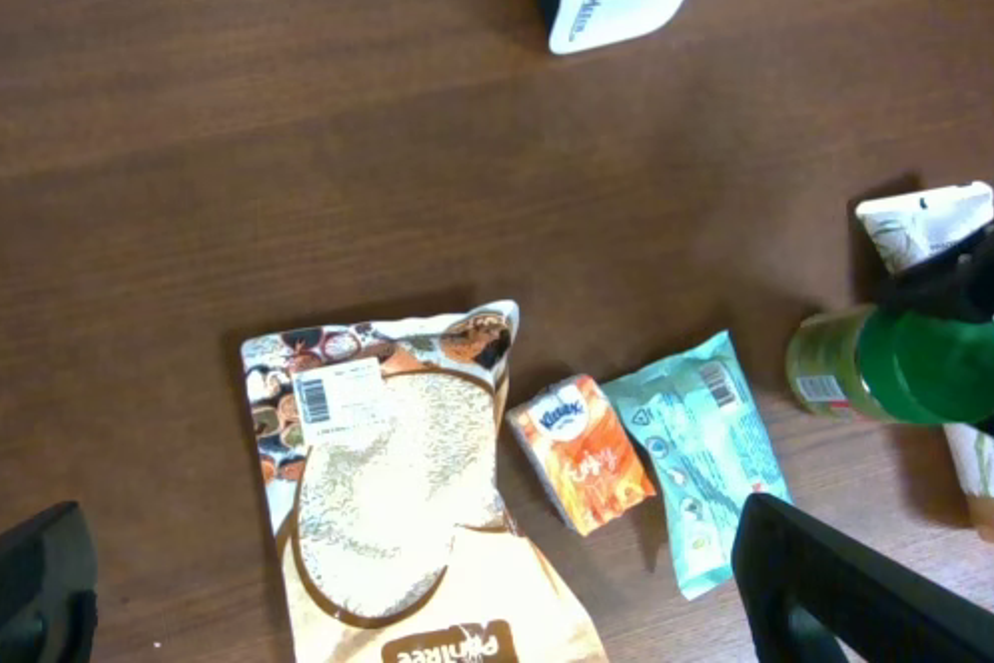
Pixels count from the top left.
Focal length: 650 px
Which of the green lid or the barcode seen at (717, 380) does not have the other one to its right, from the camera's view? the green lid
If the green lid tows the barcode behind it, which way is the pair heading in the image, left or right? right
